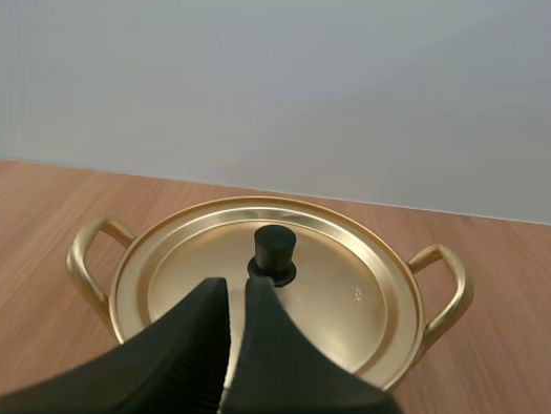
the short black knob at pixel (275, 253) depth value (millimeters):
212
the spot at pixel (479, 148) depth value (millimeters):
405
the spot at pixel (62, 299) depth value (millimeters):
293
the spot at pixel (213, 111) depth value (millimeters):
403
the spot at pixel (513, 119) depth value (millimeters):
384
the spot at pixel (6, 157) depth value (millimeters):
450
